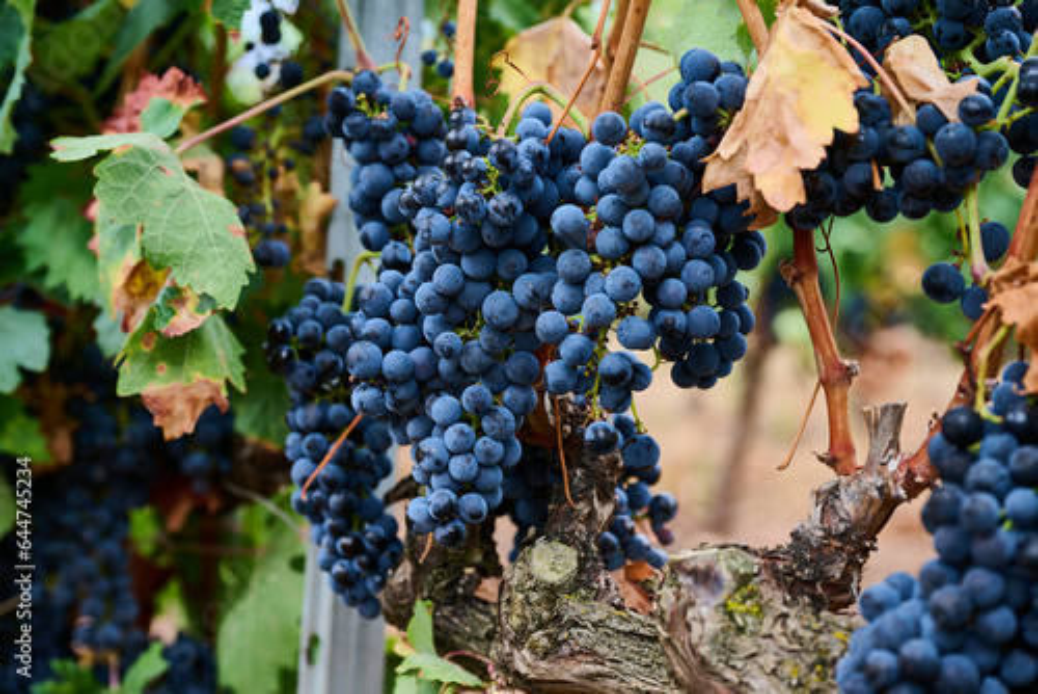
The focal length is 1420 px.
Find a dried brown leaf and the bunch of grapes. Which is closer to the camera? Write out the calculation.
Dried brown leaf: pixel (553, 61), depth ≈ 75.3 cm
Bunch of grapes: pixel (329, 451), depth ≈ 63.1 cm
Comparison: 63.1 < 75.3
Closer: bunch of grapes
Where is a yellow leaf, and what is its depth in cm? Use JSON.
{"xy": [787, 115], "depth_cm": 48.9}
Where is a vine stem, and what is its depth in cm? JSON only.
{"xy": [825, 352], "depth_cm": 52.8}
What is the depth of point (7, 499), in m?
0.879
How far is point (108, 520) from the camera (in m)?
0.912
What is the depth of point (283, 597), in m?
0.895
